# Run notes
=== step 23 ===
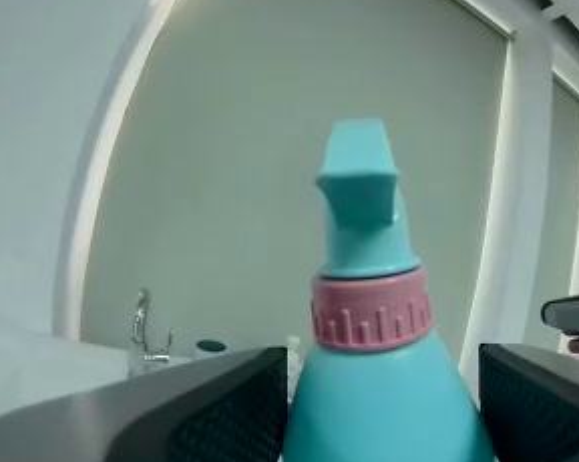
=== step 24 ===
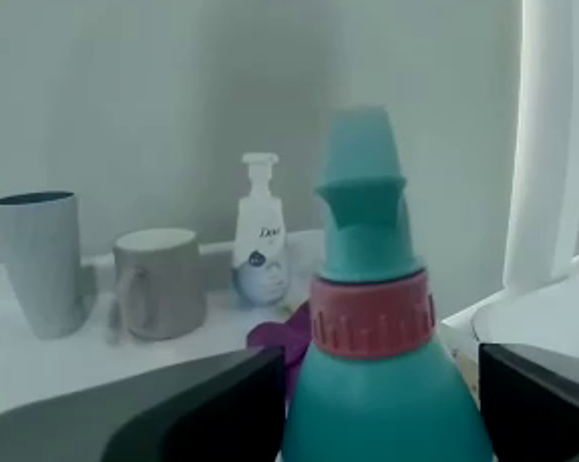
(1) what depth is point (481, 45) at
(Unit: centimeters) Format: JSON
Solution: {"answer_cm": 61.6}
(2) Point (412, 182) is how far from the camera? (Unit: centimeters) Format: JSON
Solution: {"answer_cm": 64.9}
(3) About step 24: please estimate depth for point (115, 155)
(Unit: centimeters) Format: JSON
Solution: {"answer_cm": 46.1}
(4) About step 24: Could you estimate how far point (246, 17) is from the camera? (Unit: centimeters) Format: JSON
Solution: {"answer_cm": 45.7}
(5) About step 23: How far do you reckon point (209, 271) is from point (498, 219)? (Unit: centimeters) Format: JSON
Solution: {"answer_cm": 118.6}
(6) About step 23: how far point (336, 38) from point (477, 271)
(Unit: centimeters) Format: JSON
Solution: {"answer_cm": 117.6}
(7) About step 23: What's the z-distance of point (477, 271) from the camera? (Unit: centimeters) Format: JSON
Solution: {"answer_cm": 120.4}
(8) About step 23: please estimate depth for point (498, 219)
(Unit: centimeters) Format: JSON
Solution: {"answer_cm": 114.0}
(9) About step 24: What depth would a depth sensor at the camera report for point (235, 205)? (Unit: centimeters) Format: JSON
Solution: {"answer_cm": 53.9}
